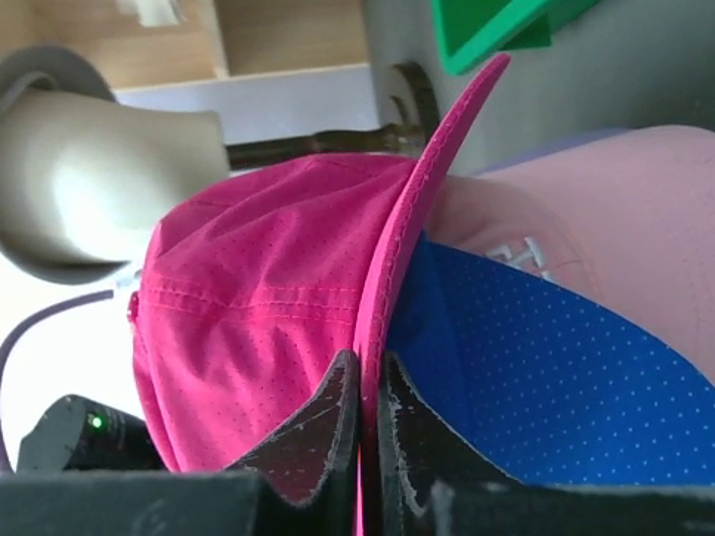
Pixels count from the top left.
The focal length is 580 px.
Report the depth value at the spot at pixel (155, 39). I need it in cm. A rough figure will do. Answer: 74 centimeters.
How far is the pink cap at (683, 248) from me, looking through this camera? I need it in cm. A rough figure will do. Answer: Approximately 18 centimeters.
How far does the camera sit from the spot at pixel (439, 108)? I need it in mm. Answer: Somewhere near 560 millimeters.
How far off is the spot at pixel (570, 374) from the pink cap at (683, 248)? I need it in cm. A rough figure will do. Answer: Around 6 centimeters.
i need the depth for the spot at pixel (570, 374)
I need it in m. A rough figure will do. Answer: About 0.16 meters.
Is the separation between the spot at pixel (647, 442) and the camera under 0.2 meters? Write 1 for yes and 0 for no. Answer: 1
